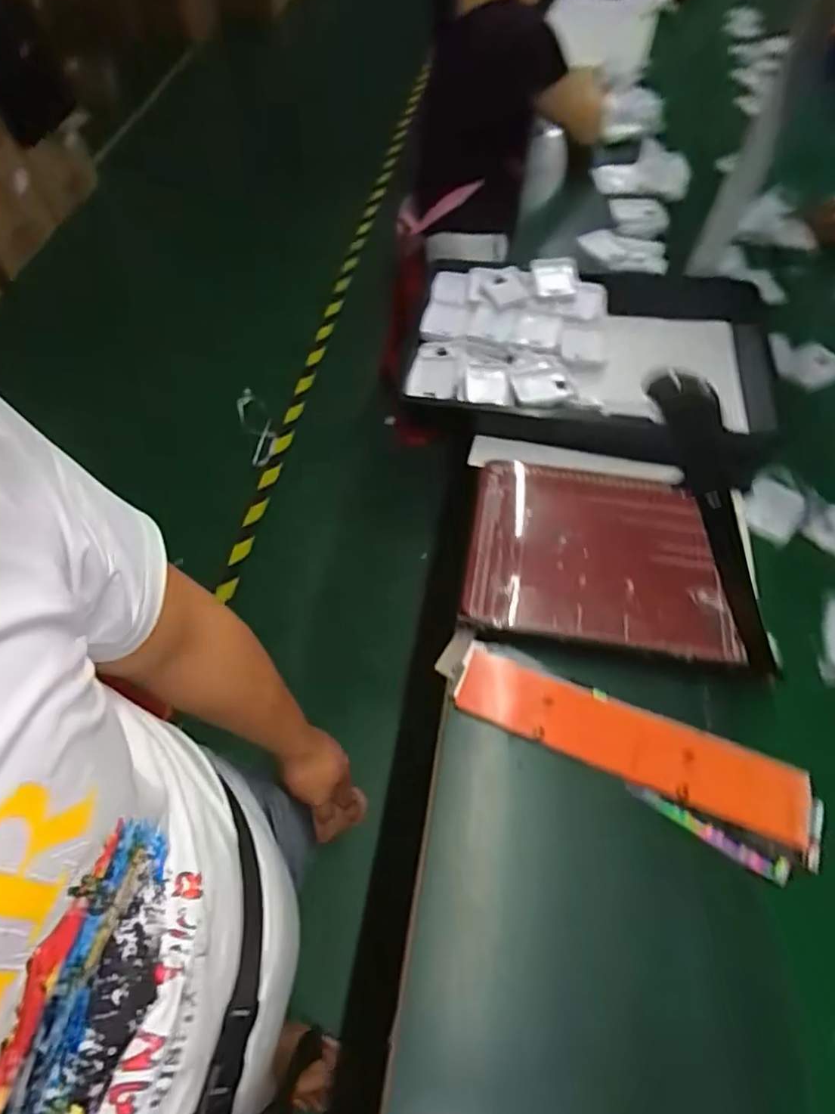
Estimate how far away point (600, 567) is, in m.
0.74
